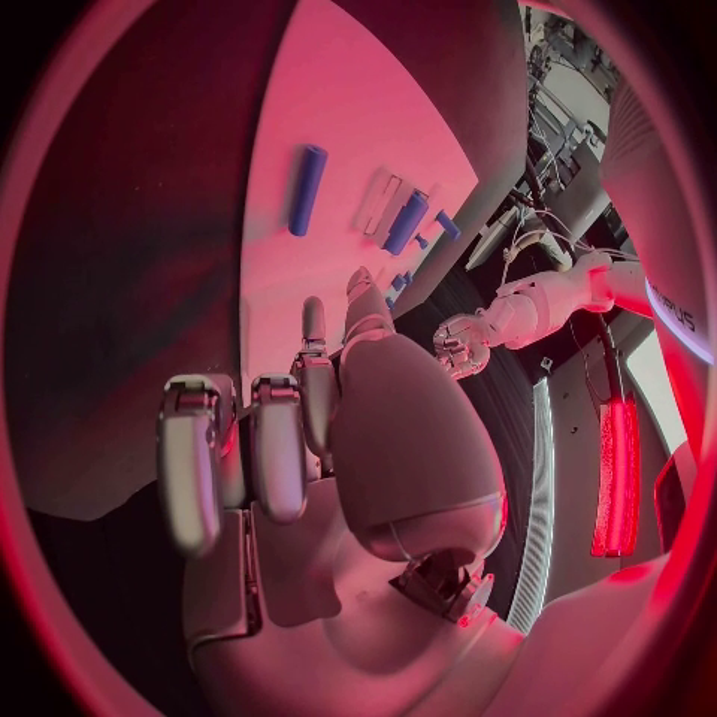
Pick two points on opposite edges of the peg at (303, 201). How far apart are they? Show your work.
Real size ≈ 4.9 cm
Edge pixels: (296, 234), (316, 146)
Apparent size = √((316 − 296)² + (234 − 146)²) = 90 px
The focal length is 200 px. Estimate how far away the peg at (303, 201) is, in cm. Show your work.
Distance from the camera = focal length × real size ÷ apparent size = 200 × 4.9 ÷ 90 = 10.9 cm
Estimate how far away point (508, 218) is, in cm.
119.2
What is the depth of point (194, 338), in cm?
14.0
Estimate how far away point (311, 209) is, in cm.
11.8
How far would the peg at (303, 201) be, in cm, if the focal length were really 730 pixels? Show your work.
Distance from the camera = focal length × real size ÷ apparent size = 730 × 4.9 ÷ 90 = 39.7 cm
